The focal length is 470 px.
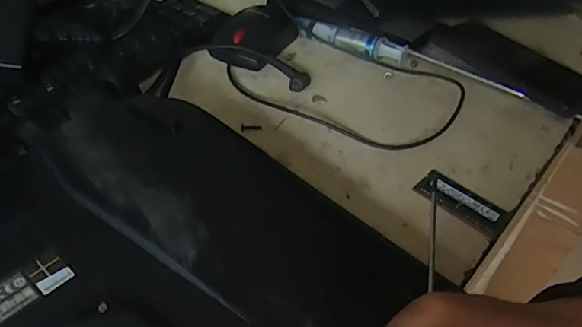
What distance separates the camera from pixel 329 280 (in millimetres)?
241

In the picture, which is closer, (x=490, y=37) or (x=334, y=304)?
(x=334, y=304)

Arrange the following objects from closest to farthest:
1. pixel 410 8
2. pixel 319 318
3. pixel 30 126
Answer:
pixel 319 318
pixel 30 126
pixel 410 8

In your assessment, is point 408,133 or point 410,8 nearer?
point 408,133

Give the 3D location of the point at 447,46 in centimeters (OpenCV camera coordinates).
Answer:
(15.7, -11.8, 46.8)

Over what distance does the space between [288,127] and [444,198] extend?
136mm

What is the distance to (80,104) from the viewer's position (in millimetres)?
363

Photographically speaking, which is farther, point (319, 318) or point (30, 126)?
point (30, 126)

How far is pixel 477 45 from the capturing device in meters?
0.452

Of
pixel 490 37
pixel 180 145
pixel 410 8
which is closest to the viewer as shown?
pixel 180 145

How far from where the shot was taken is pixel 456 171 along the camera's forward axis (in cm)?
36.3

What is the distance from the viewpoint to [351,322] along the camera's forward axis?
0.747 feet

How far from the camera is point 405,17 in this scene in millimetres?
498

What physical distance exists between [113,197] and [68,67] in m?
0.178

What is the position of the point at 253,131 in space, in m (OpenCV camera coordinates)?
(-0.031, -0.027, 0.386)

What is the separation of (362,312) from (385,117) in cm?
21.4

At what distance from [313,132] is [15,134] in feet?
0.729

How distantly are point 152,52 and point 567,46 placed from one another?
410 mm

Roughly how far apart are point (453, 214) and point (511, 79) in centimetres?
17.1

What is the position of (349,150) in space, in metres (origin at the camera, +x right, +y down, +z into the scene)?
(0.046, -0.010, 0.372)

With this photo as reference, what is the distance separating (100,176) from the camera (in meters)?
0.272

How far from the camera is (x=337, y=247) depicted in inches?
10.19

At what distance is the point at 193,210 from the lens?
0.852ft
